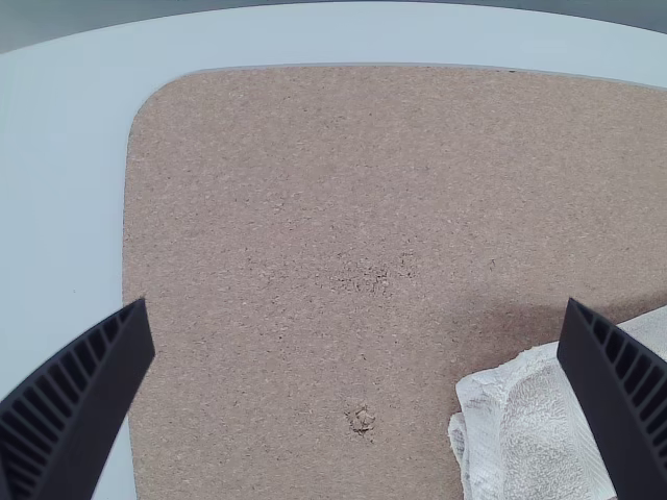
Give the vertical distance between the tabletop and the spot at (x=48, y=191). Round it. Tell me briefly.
Its height is 0 inches.
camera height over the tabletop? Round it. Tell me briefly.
The camera is at 11 inches.
